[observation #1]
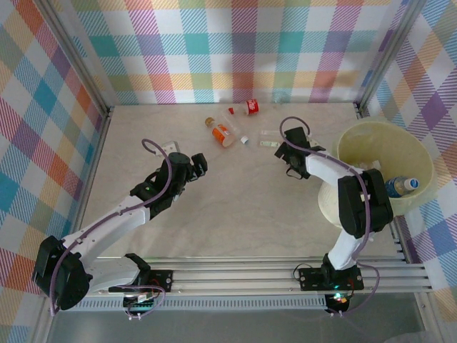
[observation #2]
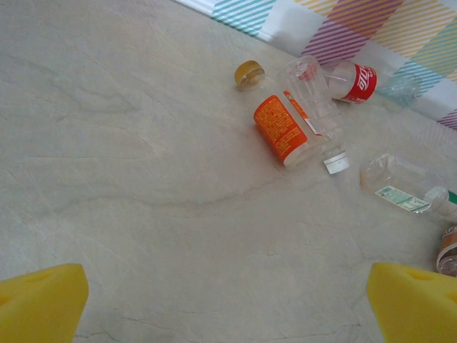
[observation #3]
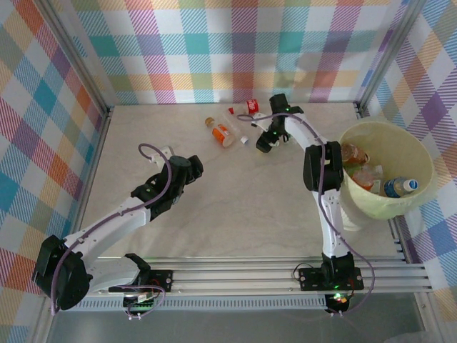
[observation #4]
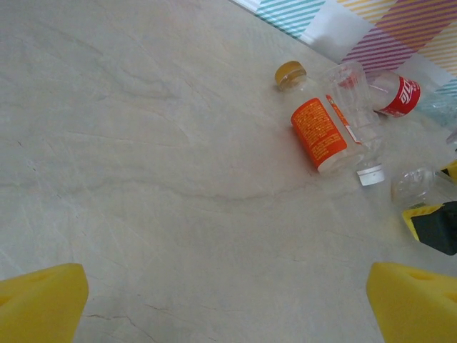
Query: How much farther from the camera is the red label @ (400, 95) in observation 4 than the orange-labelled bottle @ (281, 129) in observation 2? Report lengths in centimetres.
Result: 8.9cm
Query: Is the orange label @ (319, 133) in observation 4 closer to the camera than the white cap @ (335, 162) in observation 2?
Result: yes
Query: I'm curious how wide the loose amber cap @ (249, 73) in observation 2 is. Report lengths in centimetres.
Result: roughly 4.1cm
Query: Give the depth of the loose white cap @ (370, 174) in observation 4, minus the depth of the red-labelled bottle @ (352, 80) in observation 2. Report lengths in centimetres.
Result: -7.8cm
